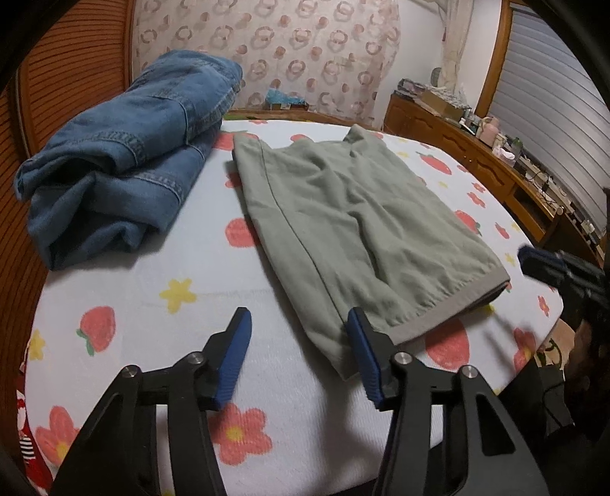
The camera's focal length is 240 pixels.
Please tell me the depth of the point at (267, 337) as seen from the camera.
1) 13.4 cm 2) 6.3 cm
1) 13.4 cm
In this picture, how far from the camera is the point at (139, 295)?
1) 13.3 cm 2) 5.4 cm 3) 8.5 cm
1) 13.3 cm
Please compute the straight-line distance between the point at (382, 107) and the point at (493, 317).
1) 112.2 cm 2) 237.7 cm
2) 237.7 cm
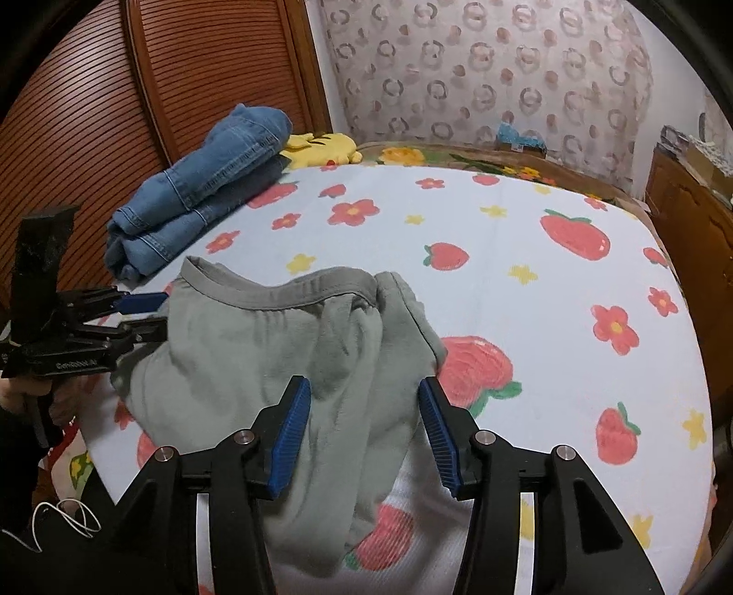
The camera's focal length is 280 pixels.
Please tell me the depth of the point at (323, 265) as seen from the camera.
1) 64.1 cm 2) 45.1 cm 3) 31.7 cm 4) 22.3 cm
4) 22.3 cm
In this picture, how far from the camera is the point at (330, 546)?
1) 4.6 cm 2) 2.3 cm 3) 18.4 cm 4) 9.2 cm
4) 9.2 cm
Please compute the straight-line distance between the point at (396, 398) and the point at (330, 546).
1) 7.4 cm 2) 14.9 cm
1) 7.4 cm
